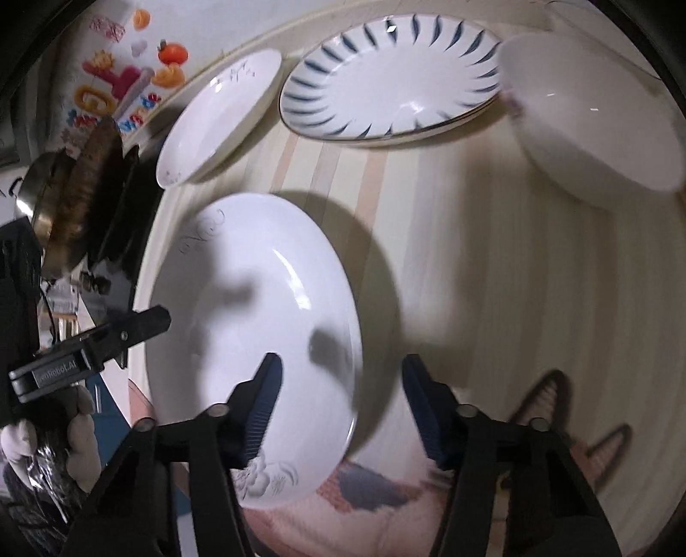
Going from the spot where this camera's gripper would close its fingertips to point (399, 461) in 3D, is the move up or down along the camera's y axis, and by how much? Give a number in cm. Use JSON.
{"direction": "down", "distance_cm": 5.2}

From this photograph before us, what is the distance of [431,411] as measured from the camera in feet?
0.237

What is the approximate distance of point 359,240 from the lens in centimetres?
14.3

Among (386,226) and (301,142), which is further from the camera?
(301,142)

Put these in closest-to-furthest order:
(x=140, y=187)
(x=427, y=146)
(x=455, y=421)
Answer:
(x=455, y=421), (x=427, y=146), (x=140, y=187)

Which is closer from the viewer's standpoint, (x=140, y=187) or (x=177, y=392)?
(x=177, y=392)

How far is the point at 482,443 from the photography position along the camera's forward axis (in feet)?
0.176

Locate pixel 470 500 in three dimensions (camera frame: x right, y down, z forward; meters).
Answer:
(0.028, 0.044, 0.037)

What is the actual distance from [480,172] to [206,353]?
0.225 m

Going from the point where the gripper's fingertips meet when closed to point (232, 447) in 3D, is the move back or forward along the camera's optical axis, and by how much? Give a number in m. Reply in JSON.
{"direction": "back", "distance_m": 0.067}

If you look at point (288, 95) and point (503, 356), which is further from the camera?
point (288, 95)

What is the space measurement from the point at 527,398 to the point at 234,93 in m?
0.433

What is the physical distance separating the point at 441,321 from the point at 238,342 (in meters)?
0.133

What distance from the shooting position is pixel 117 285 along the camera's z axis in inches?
12.65

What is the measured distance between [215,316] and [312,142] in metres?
0.150

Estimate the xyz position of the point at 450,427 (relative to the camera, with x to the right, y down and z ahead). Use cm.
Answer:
(3.2, 4.0, 6.5)

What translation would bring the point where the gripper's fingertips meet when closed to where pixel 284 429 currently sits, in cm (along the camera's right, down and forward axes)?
(-3.4, 4.6, 1.0)

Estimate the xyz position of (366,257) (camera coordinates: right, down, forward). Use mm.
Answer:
(14, -18, 139)

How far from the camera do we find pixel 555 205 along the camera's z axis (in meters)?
0.098

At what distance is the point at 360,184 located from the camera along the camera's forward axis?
146 millimetres

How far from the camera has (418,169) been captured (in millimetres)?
132

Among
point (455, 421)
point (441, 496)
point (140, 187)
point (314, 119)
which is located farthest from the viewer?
point (140, 187)

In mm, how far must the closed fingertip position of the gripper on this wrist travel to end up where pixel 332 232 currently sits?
75

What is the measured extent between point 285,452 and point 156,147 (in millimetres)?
561

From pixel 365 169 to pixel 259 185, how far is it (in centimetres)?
8.9

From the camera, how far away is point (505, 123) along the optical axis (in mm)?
113

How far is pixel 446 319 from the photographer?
117 mm
